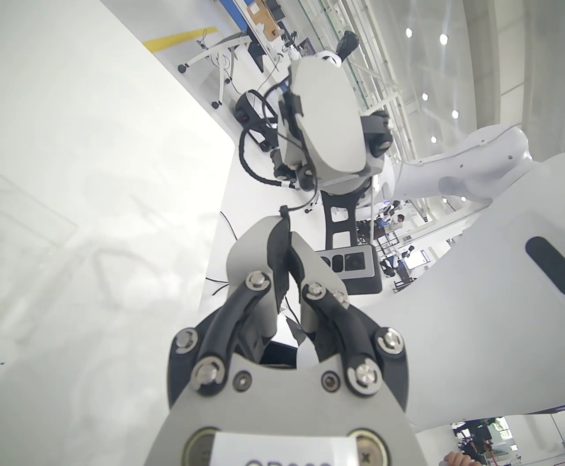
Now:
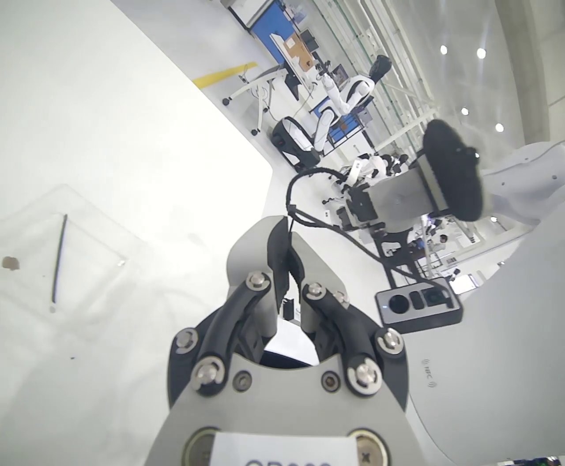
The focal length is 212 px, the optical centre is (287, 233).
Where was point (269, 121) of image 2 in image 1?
[232, 94]
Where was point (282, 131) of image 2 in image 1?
[246, 106]
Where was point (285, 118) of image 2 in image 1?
[249, 92]
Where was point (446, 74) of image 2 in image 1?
[410, 58]
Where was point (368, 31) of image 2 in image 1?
[336, 6]
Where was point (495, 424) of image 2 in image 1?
[450, 387]
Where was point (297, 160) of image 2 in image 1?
[263, 138]
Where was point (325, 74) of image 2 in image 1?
[291, 46]
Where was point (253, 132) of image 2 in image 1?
[214, 105]
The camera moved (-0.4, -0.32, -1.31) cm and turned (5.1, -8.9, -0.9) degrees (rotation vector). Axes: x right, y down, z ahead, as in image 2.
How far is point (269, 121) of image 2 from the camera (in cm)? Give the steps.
Same point in image 1: (232, 94)
Lens distortion: small
Corrected for the turn = (232, 94) rotated by (-5.1, 8.9, 0.9) degrees = (270, 122)
Parallax in x = 270 - 269 = 1 px, too small to triangulate
Depth by eye ~ 296.9 cm
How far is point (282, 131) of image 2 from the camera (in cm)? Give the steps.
Same point in image 1: (246, 106)
Lens distortion: small
Corrected for the turn = (246, 106) rotated by (-5.1, 8.9, 0.9) degrees = (282, 132)
Parallax in y = 132 - 131 = 1 px, too small to triangulate
Depth by eye ~ 250.2 cm
